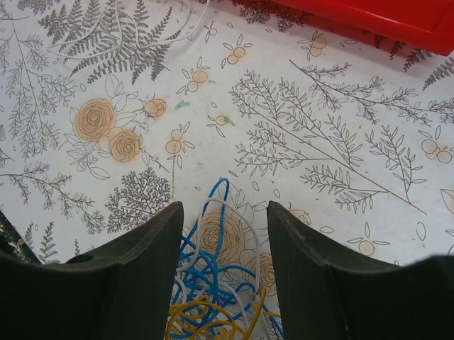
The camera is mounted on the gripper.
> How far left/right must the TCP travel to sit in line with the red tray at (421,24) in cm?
right by 11.3cm
